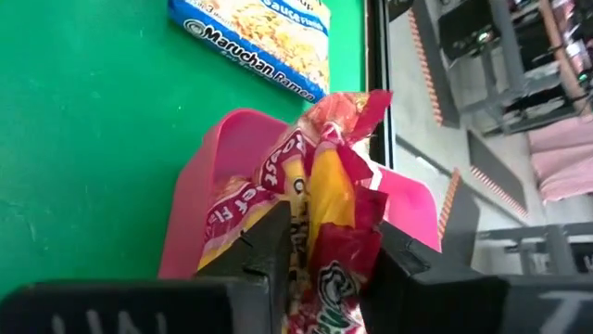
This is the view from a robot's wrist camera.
Suppose the robot wants the red tray at 199,199 to leave its view as fast as possible. Should it rotate the camera left or right?
Answer: Right
Which direction, right or left, would you tug the red tray at 199,199 to get it nearer the middle of the image?
Answer: Right
